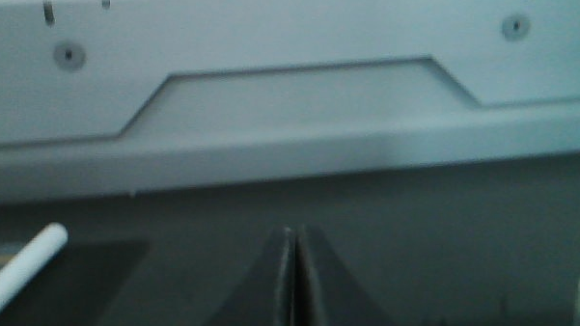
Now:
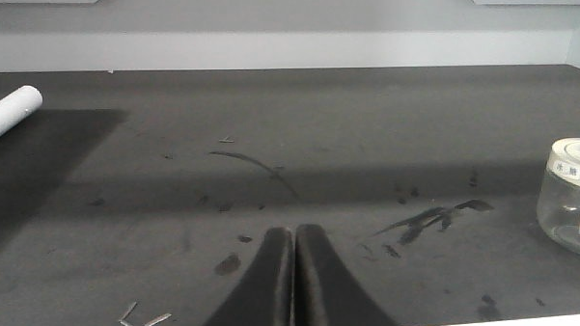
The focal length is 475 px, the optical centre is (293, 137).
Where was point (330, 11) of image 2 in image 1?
[341, 121]
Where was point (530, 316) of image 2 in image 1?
out of view
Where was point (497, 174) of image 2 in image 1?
[527, 298]
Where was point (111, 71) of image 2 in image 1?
[133, 195]
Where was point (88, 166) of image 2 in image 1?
[112, 314]
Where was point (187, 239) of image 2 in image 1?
out of view
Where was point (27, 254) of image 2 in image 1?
out of view
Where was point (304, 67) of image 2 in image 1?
[320, 176]
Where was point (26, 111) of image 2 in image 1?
[52, 252]
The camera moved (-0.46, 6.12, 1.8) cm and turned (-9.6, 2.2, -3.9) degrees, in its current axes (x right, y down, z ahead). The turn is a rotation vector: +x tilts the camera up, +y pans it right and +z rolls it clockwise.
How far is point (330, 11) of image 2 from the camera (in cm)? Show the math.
Same point in image 1: (341, 121)
Lens distortion: small
With the camera's turn undone = (341, 121) rotated by (9.6, -2.2, 3.9) degrees = (327, 43)
Parallax in y = 43 - 11 = 32 px
Pixels from centre = 43 - 137 = -94 px
Depth = (focal length · move down - pixels from centre · move ahead) / parallax = (475 · 6.12 - (-94) · 1.8) / 32 = (2907 - (-169.2)) / 32 = 3076.2 / 32 = 96.1 cm
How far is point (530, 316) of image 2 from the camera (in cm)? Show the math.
Same point in image 1: out of view, so can't triangulate
Depth ≈ 34.0 cm
